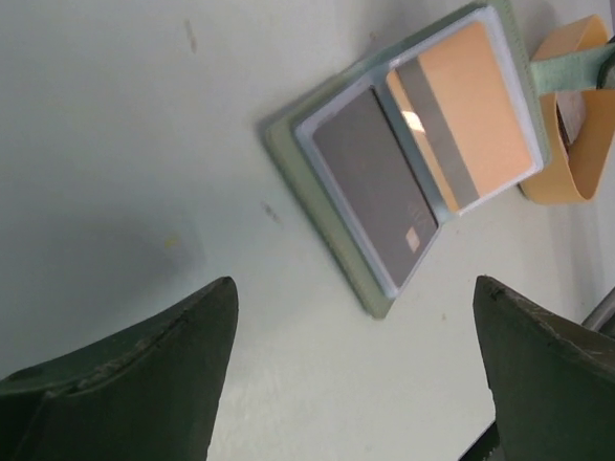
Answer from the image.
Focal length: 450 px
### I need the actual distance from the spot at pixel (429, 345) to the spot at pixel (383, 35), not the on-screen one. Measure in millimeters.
approx. 173 mm

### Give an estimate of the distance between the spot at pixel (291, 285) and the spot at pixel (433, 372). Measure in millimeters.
approx. 114 mm

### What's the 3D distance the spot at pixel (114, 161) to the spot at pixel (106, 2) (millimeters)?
approx. 51 mm

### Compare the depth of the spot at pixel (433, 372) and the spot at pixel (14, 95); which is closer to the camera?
the spot at pixel (14, 95)

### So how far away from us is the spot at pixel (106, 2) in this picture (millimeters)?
approx. 150 mm

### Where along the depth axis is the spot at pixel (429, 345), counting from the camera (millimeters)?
approx. 249 mm

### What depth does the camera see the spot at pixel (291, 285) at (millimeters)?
approx. 189 mm

